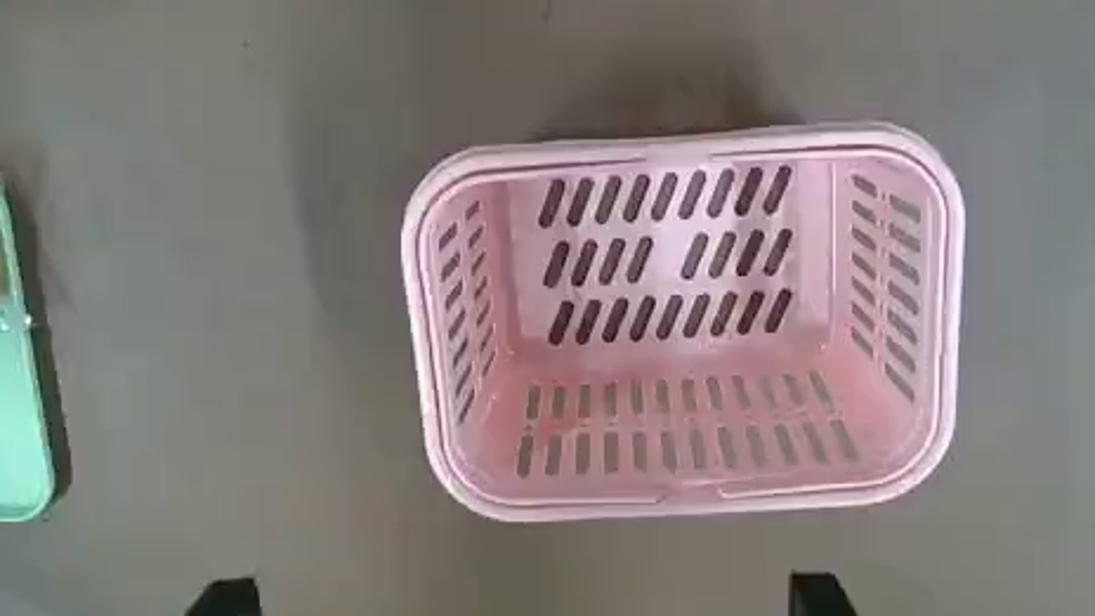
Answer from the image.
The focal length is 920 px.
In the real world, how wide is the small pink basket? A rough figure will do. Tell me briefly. The width of the small pink basket is 27 cm.
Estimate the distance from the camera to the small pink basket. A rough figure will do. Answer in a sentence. Seen from the camera, the small pink basket lies at a depth of 61 cm.
